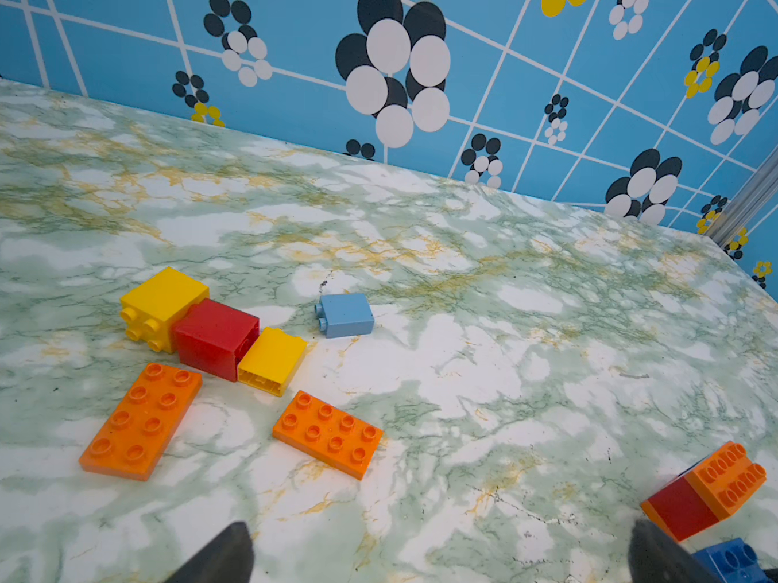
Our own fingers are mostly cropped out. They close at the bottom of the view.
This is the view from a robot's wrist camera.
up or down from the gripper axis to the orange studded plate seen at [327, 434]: down
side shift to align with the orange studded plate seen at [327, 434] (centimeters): left: 6.9
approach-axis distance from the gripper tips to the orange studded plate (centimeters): 13.3
